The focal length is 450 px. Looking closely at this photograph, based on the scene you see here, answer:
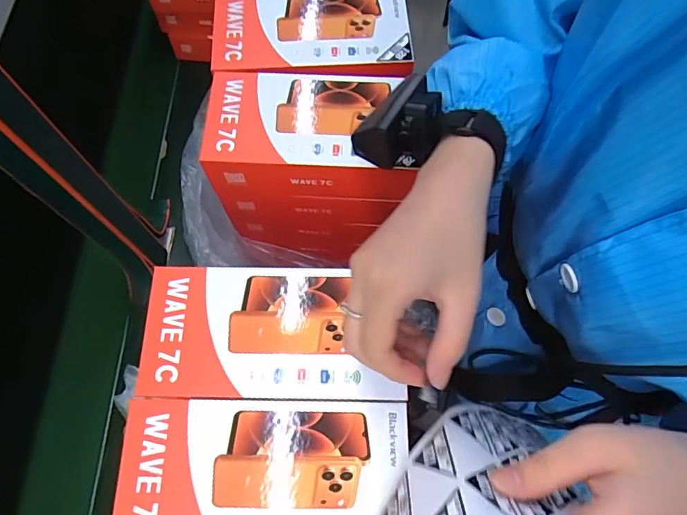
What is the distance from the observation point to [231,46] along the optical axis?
40.7 cm

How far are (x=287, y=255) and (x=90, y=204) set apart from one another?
0.22 m

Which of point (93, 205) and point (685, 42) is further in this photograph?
point (93, 205)

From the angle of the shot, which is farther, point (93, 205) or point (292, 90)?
point (93, 205)

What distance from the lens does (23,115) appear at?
0.36 metres

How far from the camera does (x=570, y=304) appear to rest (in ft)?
1.04

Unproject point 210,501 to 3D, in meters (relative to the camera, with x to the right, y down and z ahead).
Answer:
(-0.081, 0.149, 0.275)

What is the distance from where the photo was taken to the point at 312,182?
0.39 m

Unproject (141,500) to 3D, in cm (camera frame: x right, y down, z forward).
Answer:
(-12.4, 14.9, 27.4)

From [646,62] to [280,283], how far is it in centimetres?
24.9

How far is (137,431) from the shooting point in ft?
0.94

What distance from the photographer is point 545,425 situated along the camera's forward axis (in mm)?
500

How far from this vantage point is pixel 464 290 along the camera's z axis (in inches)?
9.82

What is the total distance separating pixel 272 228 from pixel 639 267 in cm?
34.3

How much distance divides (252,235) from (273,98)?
0.584 feet

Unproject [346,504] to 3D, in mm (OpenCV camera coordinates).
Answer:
(2, 150, 277)

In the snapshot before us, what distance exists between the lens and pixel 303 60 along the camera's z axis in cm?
39.8

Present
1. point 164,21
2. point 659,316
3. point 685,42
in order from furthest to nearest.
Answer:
1. point 164,21
2. point 659,316
3. point 685,42

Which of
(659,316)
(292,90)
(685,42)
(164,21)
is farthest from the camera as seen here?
(164,21)

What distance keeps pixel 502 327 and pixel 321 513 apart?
0.905 ft

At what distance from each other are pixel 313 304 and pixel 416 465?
121 millimetres

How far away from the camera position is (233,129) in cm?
37.2

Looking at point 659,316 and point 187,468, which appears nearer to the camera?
point 659,316
